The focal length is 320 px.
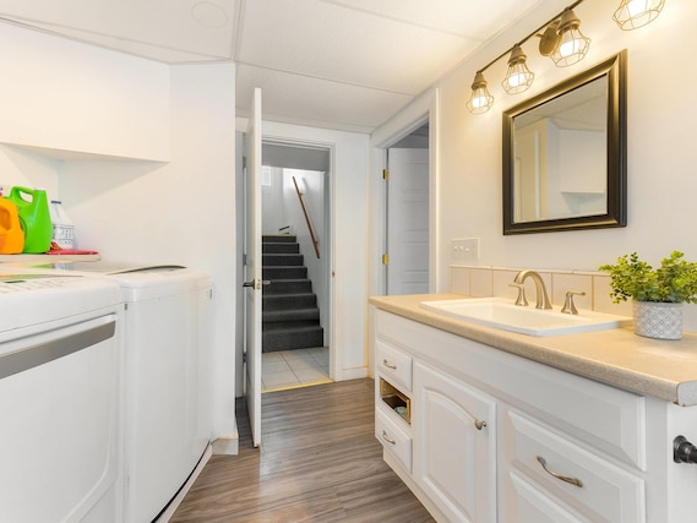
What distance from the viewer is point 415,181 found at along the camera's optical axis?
283 centimetres

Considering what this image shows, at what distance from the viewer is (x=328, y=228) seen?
316 centimetres

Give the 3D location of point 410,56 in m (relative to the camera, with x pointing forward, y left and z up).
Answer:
(1.71, -0.32, 1.07)

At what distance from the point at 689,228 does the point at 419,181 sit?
6.54 feet

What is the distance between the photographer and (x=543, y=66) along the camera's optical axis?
4.47 ft

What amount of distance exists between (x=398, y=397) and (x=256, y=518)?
31.1 inches

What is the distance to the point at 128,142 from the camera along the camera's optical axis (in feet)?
5.33

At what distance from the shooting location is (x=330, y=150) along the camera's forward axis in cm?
274

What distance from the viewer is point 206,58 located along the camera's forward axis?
5.50 feet

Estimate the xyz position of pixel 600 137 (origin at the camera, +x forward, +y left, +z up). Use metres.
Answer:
(1.18, -0.89, 0.44)

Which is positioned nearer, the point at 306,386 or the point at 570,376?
the point at 570,376

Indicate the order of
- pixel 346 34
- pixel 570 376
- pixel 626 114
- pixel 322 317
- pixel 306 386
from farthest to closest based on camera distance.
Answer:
pixel 322 317 > pixel 306 386 > pixel 346 34 > pixel 626 114 > pixel 570 376

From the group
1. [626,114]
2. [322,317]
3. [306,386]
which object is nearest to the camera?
[626,114]

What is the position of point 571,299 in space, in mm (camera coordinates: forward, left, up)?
(1176, -786, -135)

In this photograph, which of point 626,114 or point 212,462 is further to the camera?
point 212,462

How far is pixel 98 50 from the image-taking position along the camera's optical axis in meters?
1.57

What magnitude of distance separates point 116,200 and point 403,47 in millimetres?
1691

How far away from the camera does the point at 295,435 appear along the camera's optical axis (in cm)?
192

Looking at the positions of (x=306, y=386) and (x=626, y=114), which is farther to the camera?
(x=306, y=386)

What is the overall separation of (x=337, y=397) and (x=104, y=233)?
186 cm

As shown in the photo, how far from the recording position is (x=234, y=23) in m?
1.43

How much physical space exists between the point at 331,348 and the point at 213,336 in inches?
49.8

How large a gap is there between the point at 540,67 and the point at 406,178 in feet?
4.83
